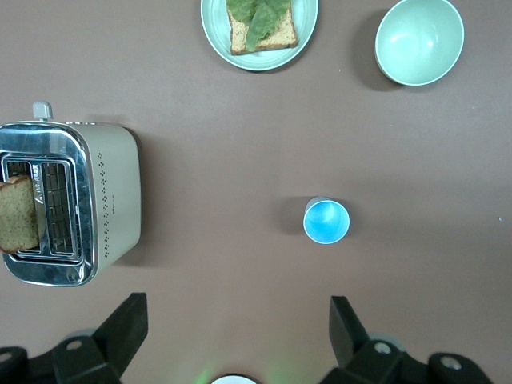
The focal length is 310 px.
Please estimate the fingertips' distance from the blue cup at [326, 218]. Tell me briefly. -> The distance from the fingertips to the blue cup at [326, 218] is 44.4 cm.
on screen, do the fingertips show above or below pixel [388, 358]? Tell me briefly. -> In the picture, the fingertips are above pixel [388, 358].
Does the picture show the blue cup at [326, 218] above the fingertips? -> Yes.
